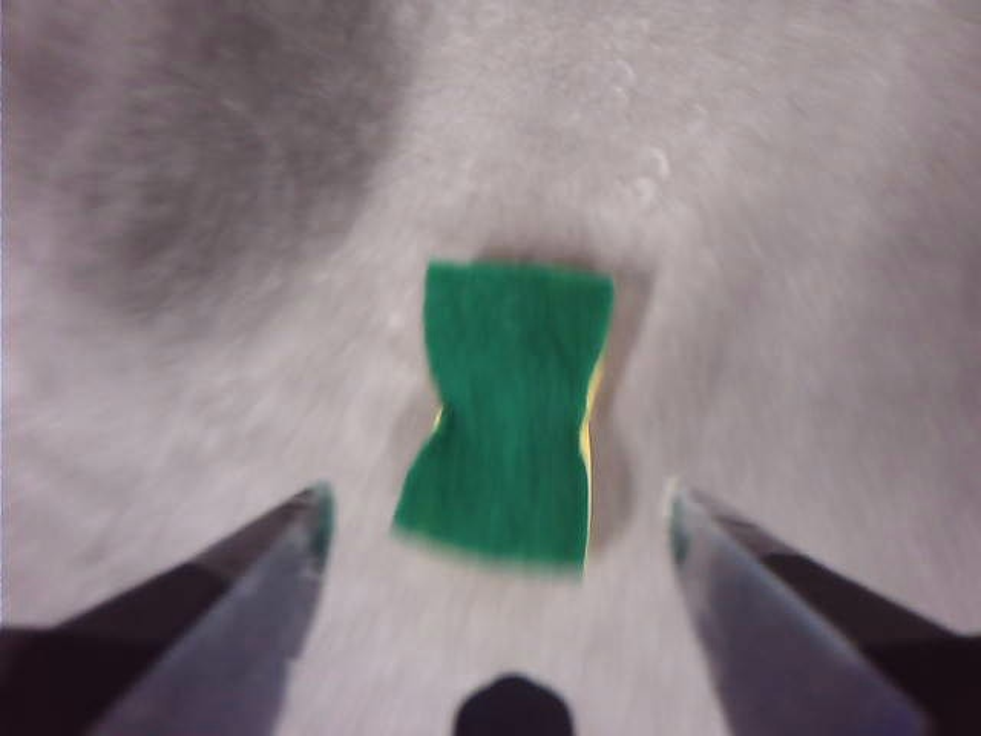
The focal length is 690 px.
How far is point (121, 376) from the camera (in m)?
0.30
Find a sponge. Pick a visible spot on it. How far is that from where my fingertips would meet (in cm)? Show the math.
Where the fingertips would meet: at (508, 532), depth ≈ 12.3 cm
Sponge: at (495, 489), depth ≈ 23.0 cm
Forward = object depth - fingertip depth = 23.0 - 12.3 = 10.7 cm
Right of the fingertips ≈ -0.3 cm
Down from the fingertips ≈ 1.2 cm
Straight-line distance = sqrt(forward^2 + right^2 + down^2) = sqrt(10.7^2 + (-0.3)^2 + 1.2^2) = 10.8 cm
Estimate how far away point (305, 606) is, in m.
0.12
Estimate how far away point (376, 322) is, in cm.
28.0
